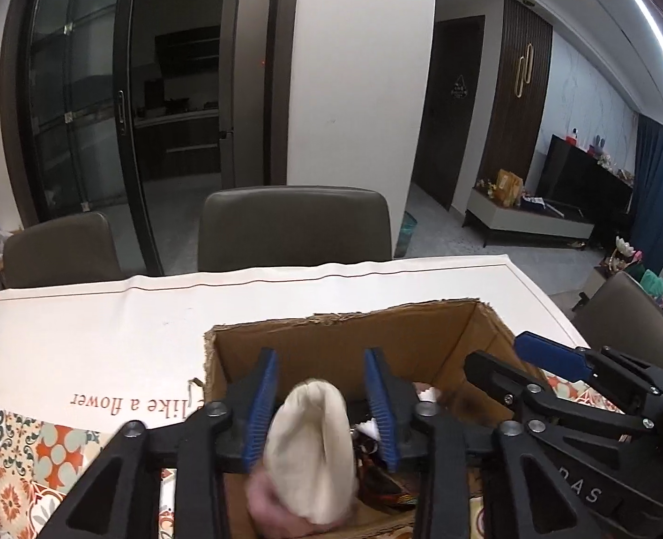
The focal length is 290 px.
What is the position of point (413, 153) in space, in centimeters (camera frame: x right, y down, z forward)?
(38.4, -54.4, 124.2)

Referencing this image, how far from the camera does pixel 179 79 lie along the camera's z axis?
8.021ft

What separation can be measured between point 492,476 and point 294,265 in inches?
19.66

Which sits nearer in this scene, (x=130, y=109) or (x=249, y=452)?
(x=249, y=452)

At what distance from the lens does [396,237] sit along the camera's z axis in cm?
151.1

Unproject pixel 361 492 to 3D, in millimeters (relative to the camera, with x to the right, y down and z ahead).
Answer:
(30, 203, 204)

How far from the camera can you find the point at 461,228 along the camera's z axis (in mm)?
2484

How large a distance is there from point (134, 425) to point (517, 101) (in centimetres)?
286.1

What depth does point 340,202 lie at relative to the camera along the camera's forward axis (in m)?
0.541

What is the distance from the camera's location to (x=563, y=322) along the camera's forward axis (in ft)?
1.445

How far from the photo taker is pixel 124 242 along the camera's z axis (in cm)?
132.6

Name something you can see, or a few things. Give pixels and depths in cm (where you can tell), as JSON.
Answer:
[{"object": "blurred cream cloth roll", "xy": [310, 456]}, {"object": "white tablecloth", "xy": [90, 329], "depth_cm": 33.0}, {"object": "open cardboard box", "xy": [338, 343], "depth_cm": 22.1}]

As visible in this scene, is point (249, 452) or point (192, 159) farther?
point (192, 159)

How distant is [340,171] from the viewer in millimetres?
1239

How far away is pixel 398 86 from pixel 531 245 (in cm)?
226.6

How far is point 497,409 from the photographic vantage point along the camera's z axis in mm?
209

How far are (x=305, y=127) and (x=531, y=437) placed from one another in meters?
1.221

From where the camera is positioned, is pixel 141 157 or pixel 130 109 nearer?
pixel 130 109
